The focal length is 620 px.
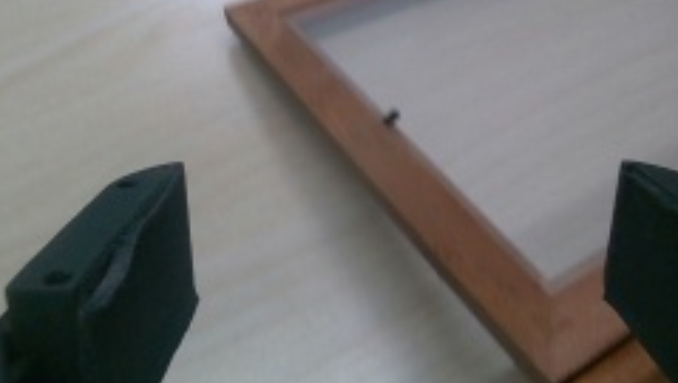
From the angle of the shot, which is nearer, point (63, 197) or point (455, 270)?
point (455, 270)

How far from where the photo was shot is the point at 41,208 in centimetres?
22.0

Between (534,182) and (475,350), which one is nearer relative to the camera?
(475,350)

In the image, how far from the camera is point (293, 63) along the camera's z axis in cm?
23.5

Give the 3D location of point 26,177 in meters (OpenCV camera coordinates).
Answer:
(-0.115, -0.005, 0.227)

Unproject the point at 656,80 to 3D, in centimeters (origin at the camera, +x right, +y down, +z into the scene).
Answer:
(14.1, -4.9, 26.9)

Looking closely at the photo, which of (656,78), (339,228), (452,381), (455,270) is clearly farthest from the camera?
(656,78)

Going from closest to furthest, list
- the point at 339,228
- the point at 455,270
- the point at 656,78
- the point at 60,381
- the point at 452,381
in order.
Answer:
1. the point at 60,381
2. the point at 455,270
3. the point at 452,381
4. the point at 339,228
5. the point at 656,78

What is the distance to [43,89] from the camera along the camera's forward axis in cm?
24.9

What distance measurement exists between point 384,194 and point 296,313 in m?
0.050

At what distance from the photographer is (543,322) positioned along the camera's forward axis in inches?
6.19

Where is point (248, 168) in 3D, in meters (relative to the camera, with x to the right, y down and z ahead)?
(-0.034, -0.009, 0.234)

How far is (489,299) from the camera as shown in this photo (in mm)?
163

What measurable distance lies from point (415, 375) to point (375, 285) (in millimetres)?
32

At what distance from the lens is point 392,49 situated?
0.892ft

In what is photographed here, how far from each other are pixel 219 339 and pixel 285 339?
2.1cm

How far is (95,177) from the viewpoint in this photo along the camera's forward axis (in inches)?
8.99

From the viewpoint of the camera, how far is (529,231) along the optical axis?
0.225 meters

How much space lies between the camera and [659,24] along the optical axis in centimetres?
29.1

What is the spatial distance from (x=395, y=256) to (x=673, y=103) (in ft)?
0.480

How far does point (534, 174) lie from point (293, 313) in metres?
0.108

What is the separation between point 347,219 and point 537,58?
12.2 centimetres

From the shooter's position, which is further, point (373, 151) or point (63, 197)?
point (63, 197)
